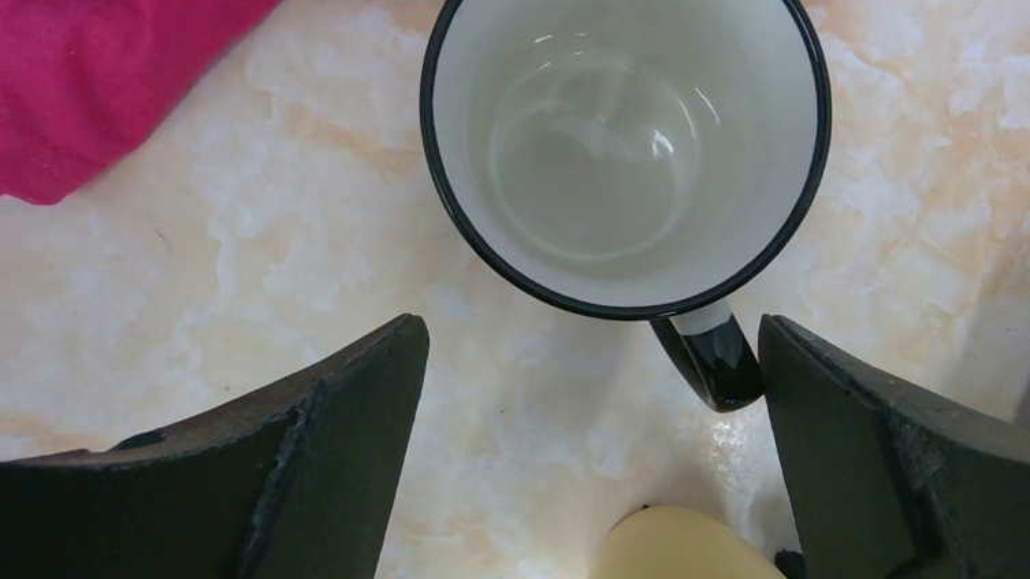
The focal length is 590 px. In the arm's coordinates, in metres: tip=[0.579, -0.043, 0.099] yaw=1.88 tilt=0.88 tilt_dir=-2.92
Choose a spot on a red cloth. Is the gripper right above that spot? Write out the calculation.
Red cloth: pixel (130, 3)
Going straight down, the gripper lands at: (568, 304)
Gap right in the image ≈ -0.143 m
Gap up in the image ≈ 0.099 m
Image right, in the arm's axes = (cos(yaw), sin(yaw)) = (cos(1.88), sin(1.88)) = (-0.304, 0.953)
Image up, in the arm's axes = (-sin(yaw), cos(yaw)) = (-0.953, -0.304)
Move = gap right * image right + gap up * image up = -0.143 * (-0.304, 0.953) + 0.099 * (-0.953, -0.304) = (-0.051, -0.166) m
Goal = tip + move = (0.579, -0.043) + (-0.051, -0.166) = (0.528, -0.209) m
Distance to move = sqrt((-0.051)^2 + (-0.166)^2) = 0.174 m
Lined up (within 0.02 m)? 0.174 >= 0.02, so no
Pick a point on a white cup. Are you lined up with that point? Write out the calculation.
White cup: pixel (625, 85)
Going straight down, the gripper lands at: (568, 304)
Gap right in the image ≈ 0.018 m
Gap up in the image ≈ 0.075 m
Image right, in the arm's axes = (cos(yaw), sin(yaw)) = (cos(1.88), sin(1.88)) = (-0.304, 0.953)
Image up, in the arm's axes = (-sin(yaw), cos(yaw)) = (-0.953, -0.304)
Move = gap right * image right + gap up * image up = 0.018 * (-0.304, 0.953) + 0.075 * (-0.953, -0.304) = (-0.077, -0.006) m
Goal = tip + move = (0.579, -0.043) + (-0.077, -0.006) = (0.502, -0.049) m
Distance to move = sqrt((-0.077)^2 + (-0.006)^2) = 0.077 m
Lined up (within 0.02 m)? 0.077 >= 0.02, so no
